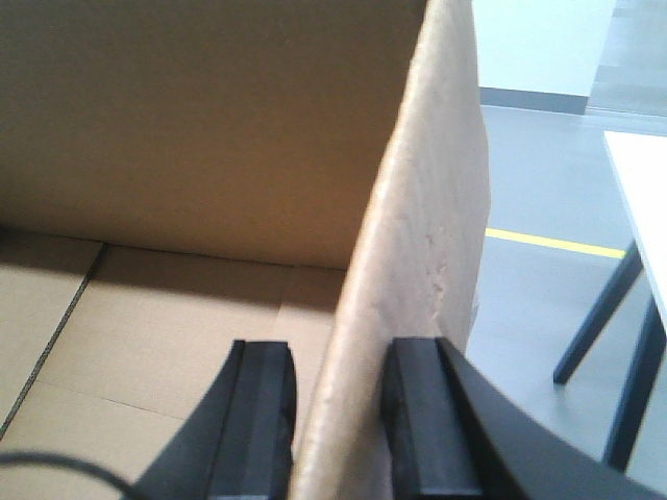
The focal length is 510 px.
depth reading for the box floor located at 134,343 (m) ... 0.361
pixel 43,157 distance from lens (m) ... 0.316
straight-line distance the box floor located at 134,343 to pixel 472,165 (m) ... 0.273
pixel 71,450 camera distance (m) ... 0.331
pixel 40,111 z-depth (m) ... 0.267
